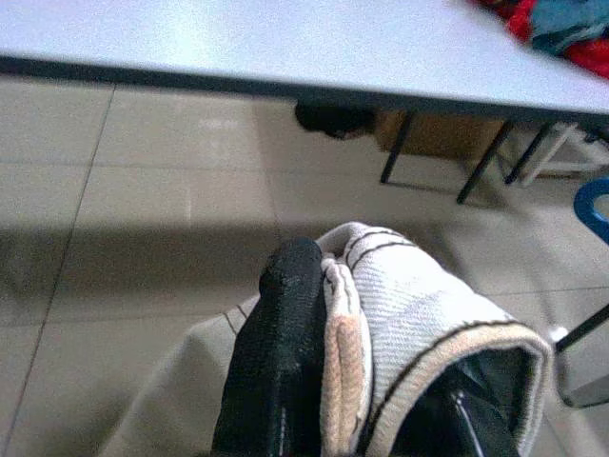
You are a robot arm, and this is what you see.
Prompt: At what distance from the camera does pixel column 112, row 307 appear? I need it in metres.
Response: 0.858

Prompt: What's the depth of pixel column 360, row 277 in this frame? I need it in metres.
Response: 0.077

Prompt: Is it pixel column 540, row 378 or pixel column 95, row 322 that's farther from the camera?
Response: pixel column 95, row 322

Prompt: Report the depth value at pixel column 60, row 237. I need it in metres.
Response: 0.940

